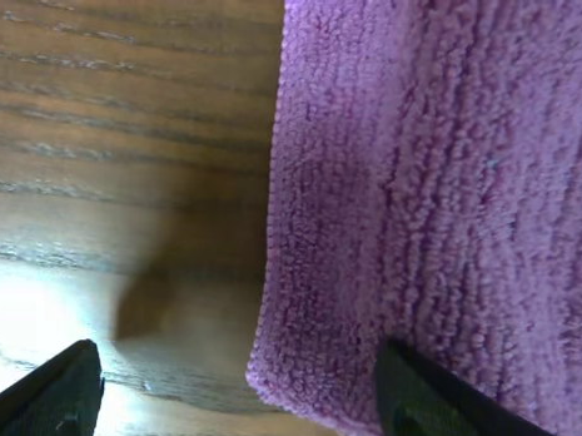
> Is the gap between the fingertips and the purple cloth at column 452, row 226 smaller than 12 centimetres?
yes
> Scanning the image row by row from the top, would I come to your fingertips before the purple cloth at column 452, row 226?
no
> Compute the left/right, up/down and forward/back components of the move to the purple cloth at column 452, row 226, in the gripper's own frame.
4.6 centimetres right, 3.5 centimetres up, 0.5 centimetres forward
